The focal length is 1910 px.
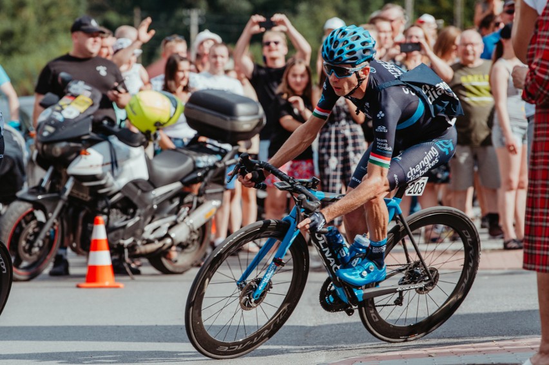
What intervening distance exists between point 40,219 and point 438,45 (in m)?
6.82

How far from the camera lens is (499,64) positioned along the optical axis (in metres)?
19.2

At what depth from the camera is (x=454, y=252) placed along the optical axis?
12.2m

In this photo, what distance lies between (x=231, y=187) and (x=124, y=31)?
11.9ft

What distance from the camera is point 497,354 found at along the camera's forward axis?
9.84 meters

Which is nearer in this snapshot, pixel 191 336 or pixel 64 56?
pixel 191 336

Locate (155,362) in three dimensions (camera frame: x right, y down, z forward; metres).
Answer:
(-0.68, 1.03, 10.93)

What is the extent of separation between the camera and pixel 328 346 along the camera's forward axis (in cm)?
1165

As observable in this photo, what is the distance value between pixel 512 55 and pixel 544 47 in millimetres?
11138

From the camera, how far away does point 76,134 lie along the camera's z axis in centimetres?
1705

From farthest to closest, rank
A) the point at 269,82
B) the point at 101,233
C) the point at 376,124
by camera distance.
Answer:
the point at 269,82 → the point at 101,233 → the point at 376,124

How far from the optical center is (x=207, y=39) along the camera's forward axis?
944 inches

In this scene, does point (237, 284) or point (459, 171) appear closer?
point (237, 284)

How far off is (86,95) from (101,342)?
5.67 meters

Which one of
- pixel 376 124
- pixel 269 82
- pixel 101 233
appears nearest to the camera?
pixel 376 124

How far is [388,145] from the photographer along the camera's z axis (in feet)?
33.9

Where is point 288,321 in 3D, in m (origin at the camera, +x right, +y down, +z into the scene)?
(0.10, 0.97, 13.30)

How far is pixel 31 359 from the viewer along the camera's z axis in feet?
36.5

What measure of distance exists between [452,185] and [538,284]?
494 inches

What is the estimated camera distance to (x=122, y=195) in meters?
17.5

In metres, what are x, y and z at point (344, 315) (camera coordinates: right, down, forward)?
(0.51, 0.97, 13.97)

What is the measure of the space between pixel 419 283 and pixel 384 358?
1600 millimetres

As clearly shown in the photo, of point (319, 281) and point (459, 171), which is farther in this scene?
point (459, 171)
